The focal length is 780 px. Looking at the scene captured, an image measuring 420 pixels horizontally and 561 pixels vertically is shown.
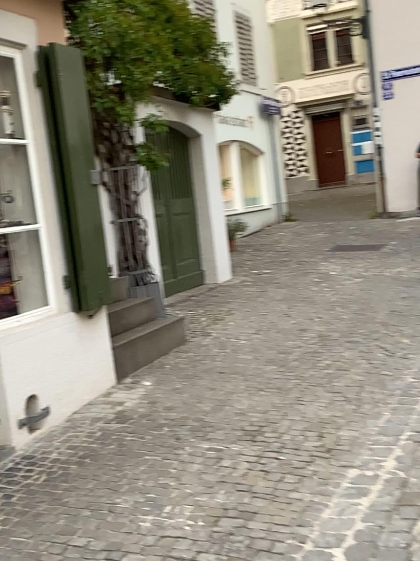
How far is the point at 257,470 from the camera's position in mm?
3790

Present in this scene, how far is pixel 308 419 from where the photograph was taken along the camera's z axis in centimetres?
450

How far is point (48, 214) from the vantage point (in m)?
4.90

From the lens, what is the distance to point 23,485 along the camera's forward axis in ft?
12.5

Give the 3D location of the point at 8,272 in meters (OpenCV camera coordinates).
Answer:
(-1.24, -0.05, 4.76)

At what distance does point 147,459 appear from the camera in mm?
4035

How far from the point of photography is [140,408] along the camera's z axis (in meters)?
4.87

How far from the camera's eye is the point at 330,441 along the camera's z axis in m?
4.11

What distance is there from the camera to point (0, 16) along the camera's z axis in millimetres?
4485

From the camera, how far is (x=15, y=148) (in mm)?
4774
